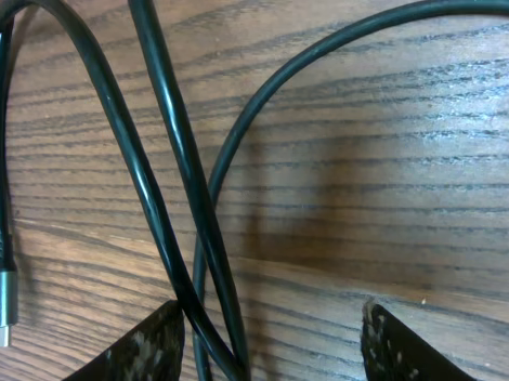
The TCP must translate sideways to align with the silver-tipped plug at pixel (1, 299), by 10.6 cm to the left.
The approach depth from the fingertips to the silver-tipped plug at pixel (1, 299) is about 3.2 cm.
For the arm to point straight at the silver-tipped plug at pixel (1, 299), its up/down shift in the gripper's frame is 2.3 cm down.
